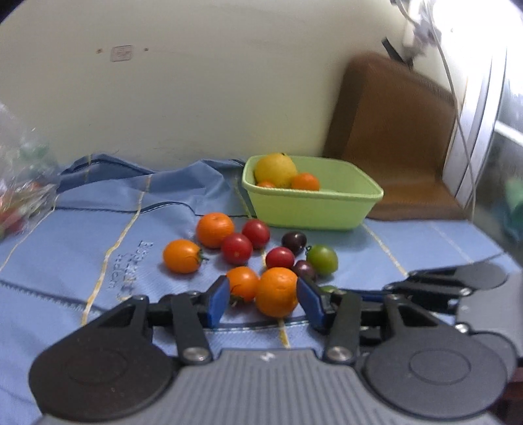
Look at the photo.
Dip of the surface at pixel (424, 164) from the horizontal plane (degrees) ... 88
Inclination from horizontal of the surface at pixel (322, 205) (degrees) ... 73
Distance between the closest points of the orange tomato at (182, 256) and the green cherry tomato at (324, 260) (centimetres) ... 9
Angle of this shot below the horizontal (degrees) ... 29
